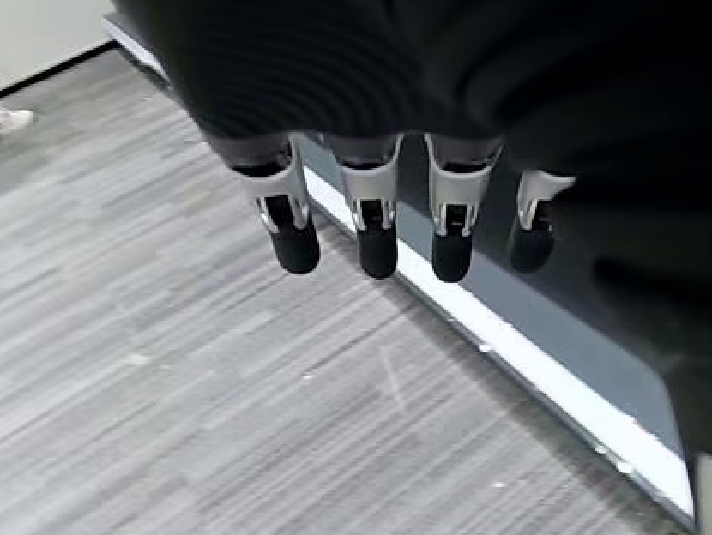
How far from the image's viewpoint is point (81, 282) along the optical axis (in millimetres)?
1392

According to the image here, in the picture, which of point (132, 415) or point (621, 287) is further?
point (132, 415)

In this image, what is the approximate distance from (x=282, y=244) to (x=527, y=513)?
55.9cm

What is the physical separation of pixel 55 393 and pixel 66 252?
21.99 inches

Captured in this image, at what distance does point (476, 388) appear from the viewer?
762 mm

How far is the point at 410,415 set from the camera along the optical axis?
762mm

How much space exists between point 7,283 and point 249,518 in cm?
109.4

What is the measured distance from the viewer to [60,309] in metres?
1.323

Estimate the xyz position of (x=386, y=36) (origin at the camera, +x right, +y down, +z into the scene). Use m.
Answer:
(0.004, -0.026, 0.065)

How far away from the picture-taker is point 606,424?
0.492 meters

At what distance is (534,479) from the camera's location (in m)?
0.616

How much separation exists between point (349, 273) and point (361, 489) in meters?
0.493

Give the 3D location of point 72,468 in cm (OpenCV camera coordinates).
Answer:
(-45.3, 33.0, 90.1)

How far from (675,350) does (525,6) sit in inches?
1.52

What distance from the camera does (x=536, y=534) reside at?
562 millimetres

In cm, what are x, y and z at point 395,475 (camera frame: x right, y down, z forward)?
(5.0, 28.3, 69.0)

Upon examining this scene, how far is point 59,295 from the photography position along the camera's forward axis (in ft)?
4.492

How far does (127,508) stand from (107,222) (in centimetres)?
98.6

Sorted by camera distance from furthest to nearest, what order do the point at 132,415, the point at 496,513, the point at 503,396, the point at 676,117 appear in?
the point at 132,415 > the point at 503,396 > the point at 496,513 > the point at 676,117

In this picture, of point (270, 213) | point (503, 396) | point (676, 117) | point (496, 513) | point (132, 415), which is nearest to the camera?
point (676, 117)

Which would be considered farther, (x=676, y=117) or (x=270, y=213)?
(x=270, y=213)

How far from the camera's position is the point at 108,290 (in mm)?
1326

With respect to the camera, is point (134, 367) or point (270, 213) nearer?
point (270, 213)
